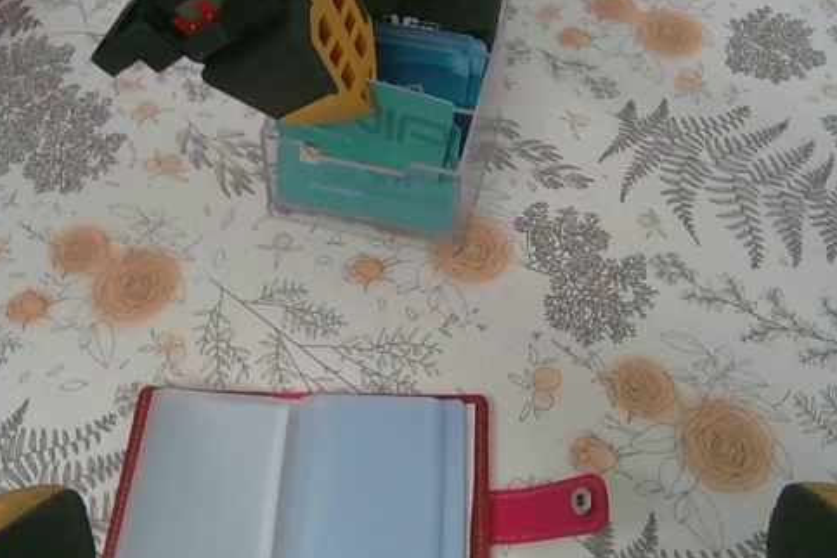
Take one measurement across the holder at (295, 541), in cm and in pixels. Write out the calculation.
True size ≈ 19.1 cm
Edge pixels: (113, 512), (583, 532)
Size in pixels = √((583 - 113)² + (532 - 512)²) = 470 px
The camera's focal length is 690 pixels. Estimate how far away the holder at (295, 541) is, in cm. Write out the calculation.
Depth = focal length · true size / size in pixels = 690 · 19.1 / 470 = 28.0 cm
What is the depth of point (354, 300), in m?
0.34
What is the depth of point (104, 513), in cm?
29.5
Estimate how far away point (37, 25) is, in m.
0.46
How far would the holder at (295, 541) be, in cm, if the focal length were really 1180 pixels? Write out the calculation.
Depth = focal length · true size / size in pixels = 1180 · 19.1 / 470 = 48.0 cm
